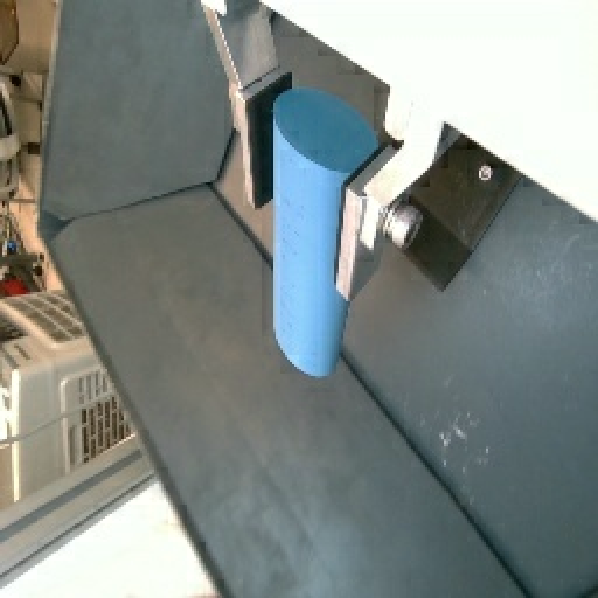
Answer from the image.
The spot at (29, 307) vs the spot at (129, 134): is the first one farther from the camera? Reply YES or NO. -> YES
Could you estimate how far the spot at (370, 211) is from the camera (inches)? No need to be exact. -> 4
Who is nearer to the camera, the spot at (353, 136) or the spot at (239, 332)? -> spot at (353, 136)
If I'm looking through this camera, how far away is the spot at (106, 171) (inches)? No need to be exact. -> 19
